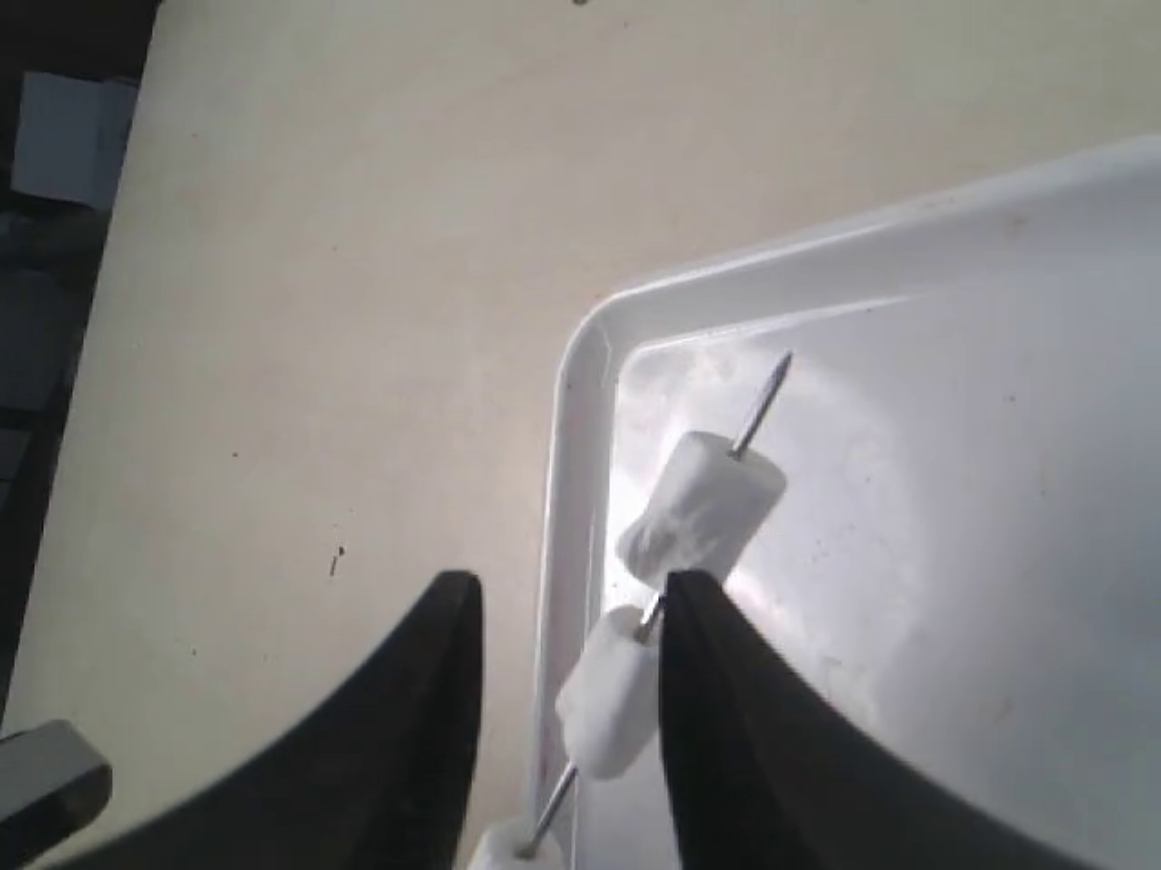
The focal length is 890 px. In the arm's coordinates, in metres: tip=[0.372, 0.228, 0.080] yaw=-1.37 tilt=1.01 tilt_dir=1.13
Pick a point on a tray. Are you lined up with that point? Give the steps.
Tray: pixel (953, 562)
Going straight down, the gripper lands at: (937, 616)
Error right in the picture ≈ 0.004 m
Error up in the picture ≈ 0.010 m
Picture right, in the arm's axes = (cos(yaw), sin(yaw)) = (cos(-1.37), sin(-1.37)) = (0.199, -0.980)
Picture up, in the arm's axes = (-sin(yaw), cos(yaw)) = (0.980, 0.199)
Move = error right * picture right + error up * picture up = 0.004 * (0.199, -0.980) + 0.010 * (0.980, 0.199) = (0.011, -0.002) m
New position = tip + move = (0.372, 0.228) + (0.011, -0.002) = (0.383, 0.226) m
Length of the move = sqrt(0.011^2 + (-0.002)^2) = 0.011 m
Lined up (within 0.02 m)? 0.011 < 0.02, so yes
